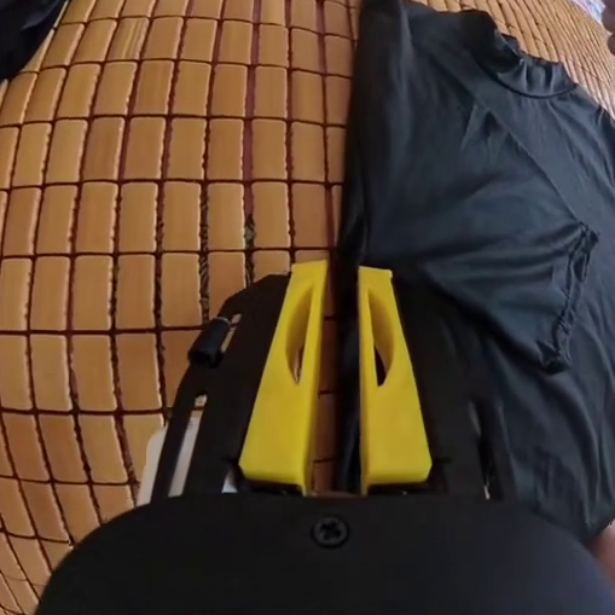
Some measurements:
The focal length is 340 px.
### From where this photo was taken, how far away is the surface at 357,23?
It's about 226 mm away.

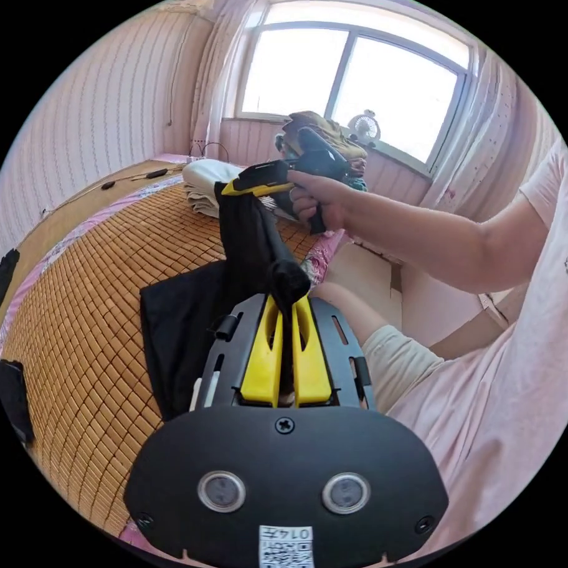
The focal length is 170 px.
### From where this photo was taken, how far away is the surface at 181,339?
It's about 364 mm away.

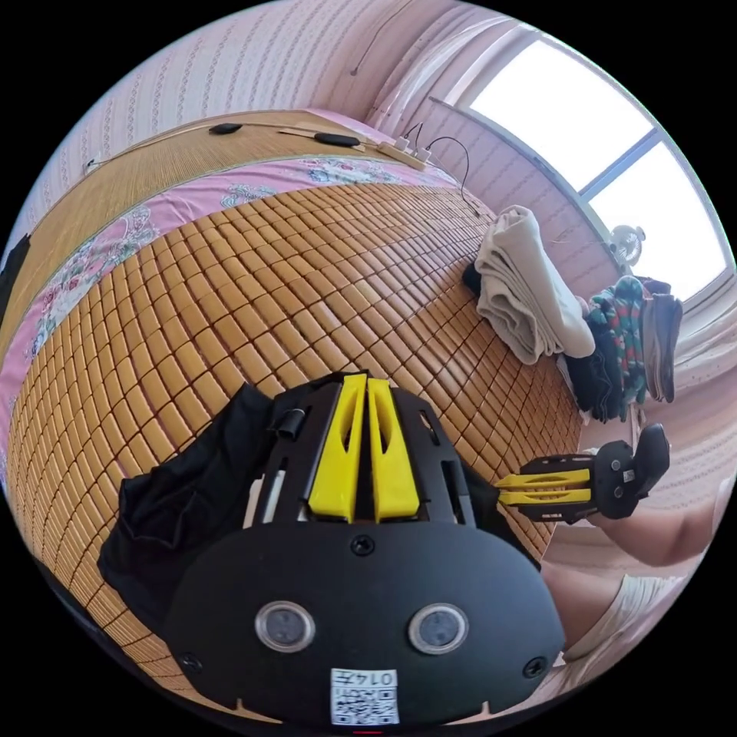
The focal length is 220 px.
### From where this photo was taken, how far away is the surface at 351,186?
It's about 411 mm away.

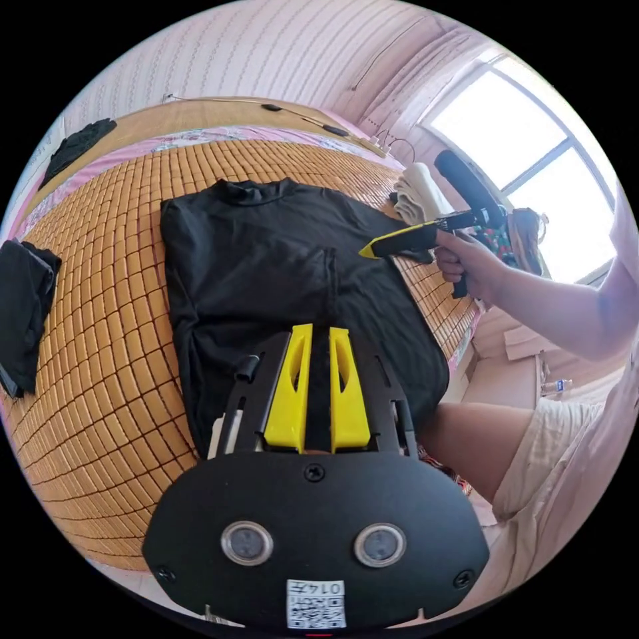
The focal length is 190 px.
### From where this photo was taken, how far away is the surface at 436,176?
It's about 1278 mm away.

